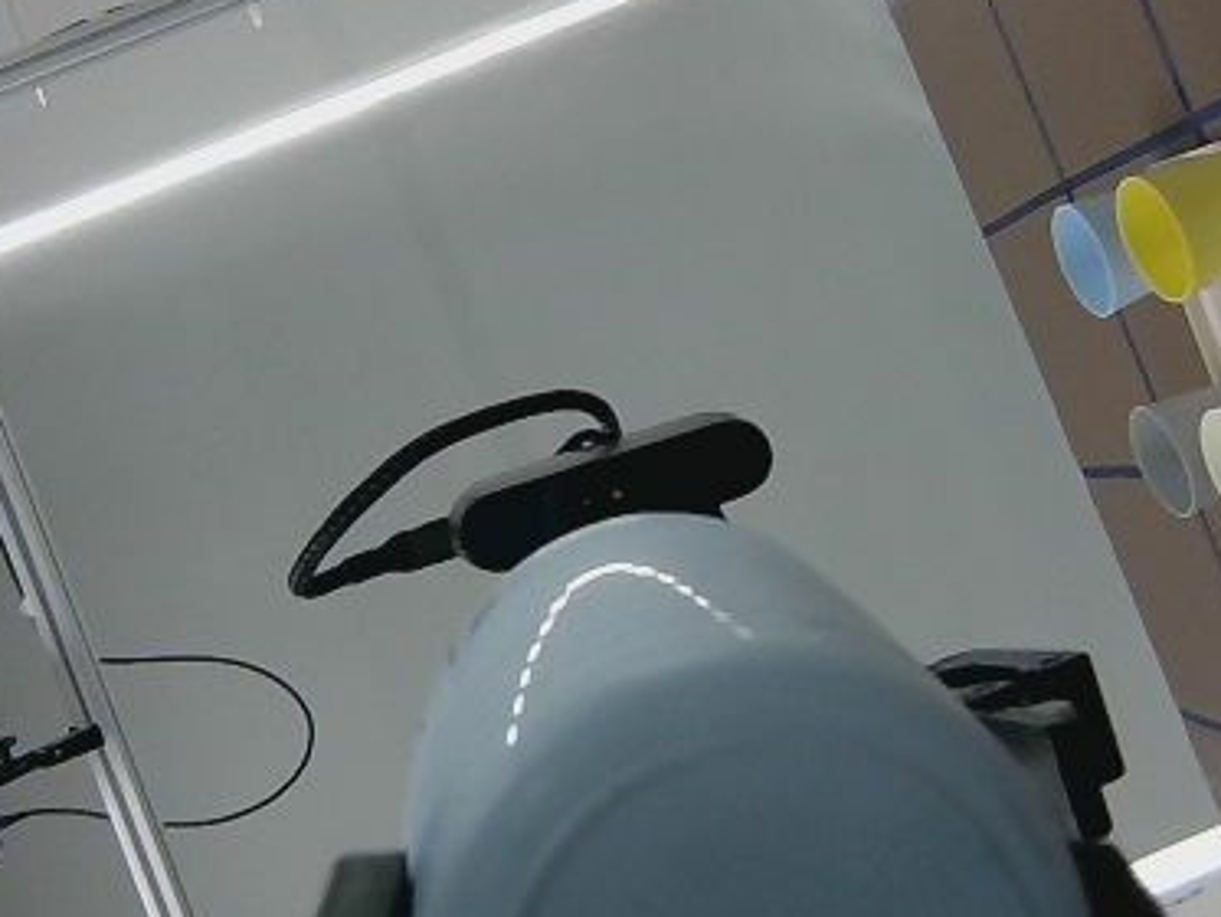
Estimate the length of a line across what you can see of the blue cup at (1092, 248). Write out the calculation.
True size ≈ 7.3 cm
Edge pixels: (1075, 204), (1118, 310)
Apparent size = √((1118 − 1075)² + (310 − 204)²) = 114 px
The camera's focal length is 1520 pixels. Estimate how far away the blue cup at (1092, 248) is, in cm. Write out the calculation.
Distance = focal length × true size ÷ apparent size = 1520 × 7.3 ÷ 114 = 97.3 cm
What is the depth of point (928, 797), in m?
0.128
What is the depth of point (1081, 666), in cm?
33.2
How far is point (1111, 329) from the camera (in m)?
1.200
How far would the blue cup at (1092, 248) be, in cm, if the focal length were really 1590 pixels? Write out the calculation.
Distance = focal length × true size ÷ apparent size = 1590 × 7.3 ÷ 114 = 101.8 cm
